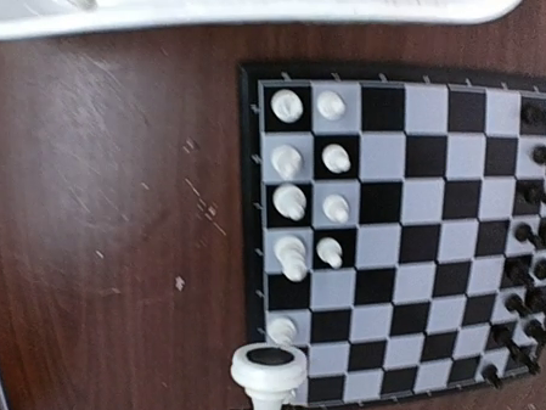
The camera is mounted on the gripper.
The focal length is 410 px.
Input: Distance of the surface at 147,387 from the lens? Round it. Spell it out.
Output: Thirty-two centimetres
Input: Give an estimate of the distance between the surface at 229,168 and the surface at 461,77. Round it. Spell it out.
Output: Seventeen centimetres
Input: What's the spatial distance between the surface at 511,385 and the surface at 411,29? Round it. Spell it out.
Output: Thirty-six centimetres
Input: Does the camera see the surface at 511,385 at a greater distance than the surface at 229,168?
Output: Yes
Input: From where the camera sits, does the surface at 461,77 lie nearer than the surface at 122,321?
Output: Yes
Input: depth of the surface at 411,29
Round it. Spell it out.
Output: Twenty-six centimetres
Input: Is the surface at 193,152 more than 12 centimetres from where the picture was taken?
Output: Yes
